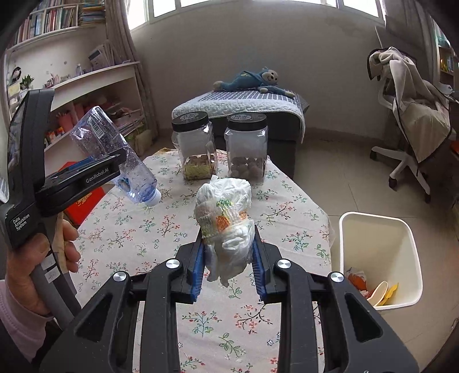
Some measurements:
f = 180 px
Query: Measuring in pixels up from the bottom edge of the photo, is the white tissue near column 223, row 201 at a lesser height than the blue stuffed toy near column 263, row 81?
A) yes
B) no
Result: A
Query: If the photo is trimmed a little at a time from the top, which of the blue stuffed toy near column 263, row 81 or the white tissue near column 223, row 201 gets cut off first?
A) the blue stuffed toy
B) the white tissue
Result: A
